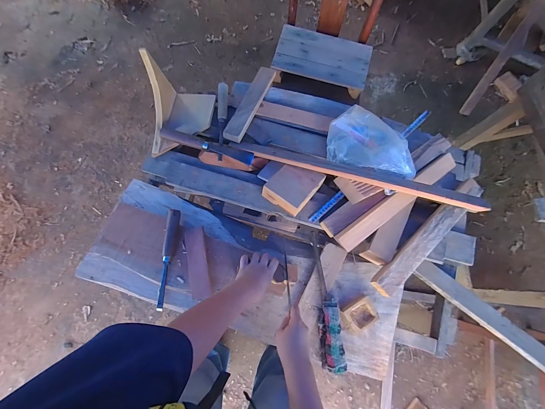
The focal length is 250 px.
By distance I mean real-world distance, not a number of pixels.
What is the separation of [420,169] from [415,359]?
3.551ft

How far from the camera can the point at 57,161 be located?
1534 mm

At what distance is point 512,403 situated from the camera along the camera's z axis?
127.2cm

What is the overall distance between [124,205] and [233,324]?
1.482 feet

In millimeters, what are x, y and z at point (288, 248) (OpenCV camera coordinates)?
(46, 130, 739)

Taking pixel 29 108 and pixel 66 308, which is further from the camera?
pixel 29 108

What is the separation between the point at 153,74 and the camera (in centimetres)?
66.1

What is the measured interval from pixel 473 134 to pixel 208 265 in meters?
1.41

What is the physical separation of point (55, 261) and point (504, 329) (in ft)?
6.36

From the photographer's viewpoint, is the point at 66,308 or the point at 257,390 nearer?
the point at 257,390

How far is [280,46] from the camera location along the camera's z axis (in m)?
1.03

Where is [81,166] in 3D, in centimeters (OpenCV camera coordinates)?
(-114.2, -22.5, 150.4)

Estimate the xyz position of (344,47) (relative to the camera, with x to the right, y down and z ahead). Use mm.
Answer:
(292, -631, 1018)

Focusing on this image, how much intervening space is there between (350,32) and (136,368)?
2290 millimetres

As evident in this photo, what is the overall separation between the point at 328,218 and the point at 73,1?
8.244ft

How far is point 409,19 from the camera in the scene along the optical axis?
186.4 cm

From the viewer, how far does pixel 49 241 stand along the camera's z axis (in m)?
1.41

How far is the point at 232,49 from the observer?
170.8 cm

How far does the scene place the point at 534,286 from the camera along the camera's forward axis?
1.31 m

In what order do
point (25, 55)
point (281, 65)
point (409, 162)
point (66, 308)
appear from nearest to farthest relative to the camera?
point (409, 162) → point (281, 65) → point (66, 308) → point (25, 55)

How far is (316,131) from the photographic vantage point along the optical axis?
0.76 meters

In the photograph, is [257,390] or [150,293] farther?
[257,390]

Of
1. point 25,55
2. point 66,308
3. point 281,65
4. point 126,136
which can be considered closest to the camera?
point 281,65
